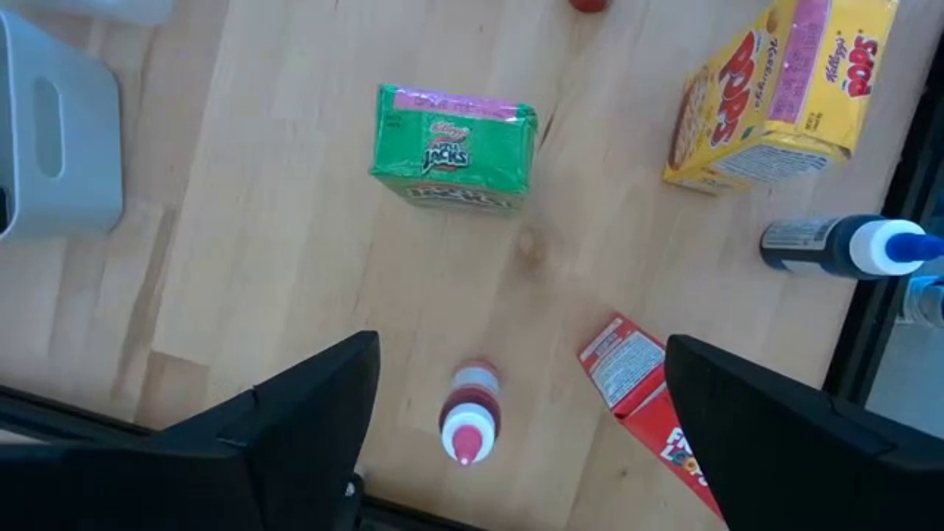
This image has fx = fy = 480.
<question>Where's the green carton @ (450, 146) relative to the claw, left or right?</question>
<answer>left</answer>
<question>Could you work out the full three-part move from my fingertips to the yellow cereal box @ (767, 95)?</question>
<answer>right 11.7 cm, then up 5.7 cm, then forward 12.6 cm</answer>
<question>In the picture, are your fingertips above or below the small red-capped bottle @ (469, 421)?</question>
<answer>above</answer>
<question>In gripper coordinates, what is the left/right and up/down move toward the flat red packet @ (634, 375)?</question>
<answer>right 6.4 cm, then down 6.8 cm</answer>
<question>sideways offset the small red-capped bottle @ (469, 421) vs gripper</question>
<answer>left 1.4 cm</answer>
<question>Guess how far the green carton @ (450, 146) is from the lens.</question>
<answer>20.7 cm</answer>
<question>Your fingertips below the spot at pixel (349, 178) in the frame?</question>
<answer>yes</answer>
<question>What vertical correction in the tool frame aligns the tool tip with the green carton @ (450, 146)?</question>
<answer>up 3.5 cm</answer>
